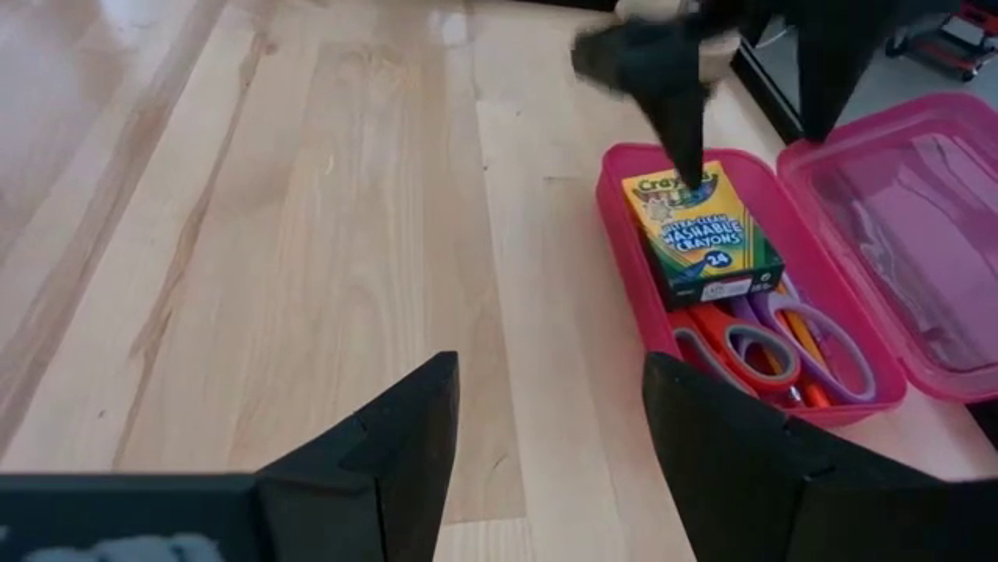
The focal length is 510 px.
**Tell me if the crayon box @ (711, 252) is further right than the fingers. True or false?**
true

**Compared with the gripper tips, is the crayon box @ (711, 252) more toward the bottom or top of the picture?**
top

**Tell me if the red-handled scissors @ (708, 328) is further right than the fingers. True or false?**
true

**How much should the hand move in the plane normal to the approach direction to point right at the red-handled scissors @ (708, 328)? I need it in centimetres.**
right: 11.6; down: 7.7

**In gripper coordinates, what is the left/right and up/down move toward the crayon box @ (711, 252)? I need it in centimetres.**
right: 12.0; down: 3.5

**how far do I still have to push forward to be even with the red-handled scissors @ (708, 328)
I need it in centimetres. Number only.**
18.4

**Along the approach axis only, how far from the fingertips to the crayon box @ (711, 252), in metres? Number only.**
0.205

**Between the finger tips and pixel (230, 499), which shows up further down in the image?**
pixel (230, 499)

